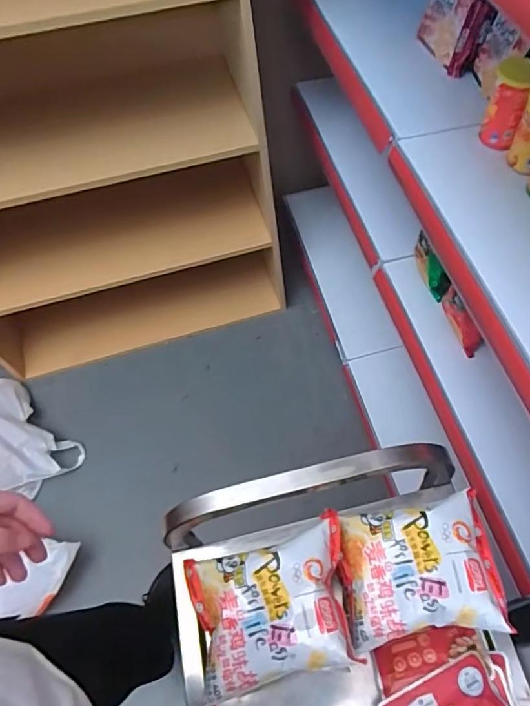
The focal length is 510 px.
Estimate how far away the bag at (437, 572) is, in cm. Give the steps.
Edge pixels: (345, 609), (500, 576)
Physical size ≈ 17.4 cm
Apparent size = √((500 − 345)² + (609 − 576)²) = 158 px
Distance from the camera = focal length × physical size / apparent size = 510 × 17.4 / 158 = 56.2 cm
